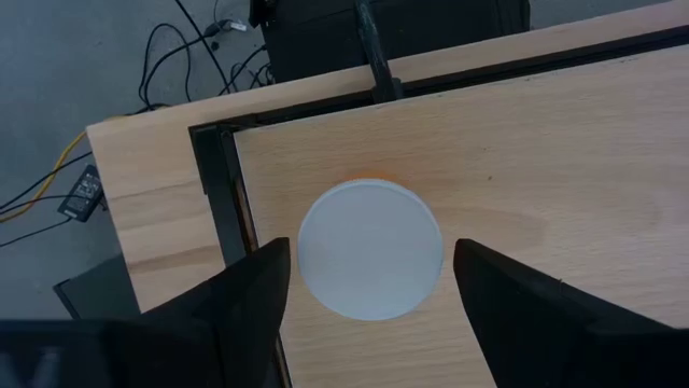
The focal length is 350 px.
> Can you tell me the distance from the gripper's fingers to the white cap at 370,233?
Around 1.6 cm
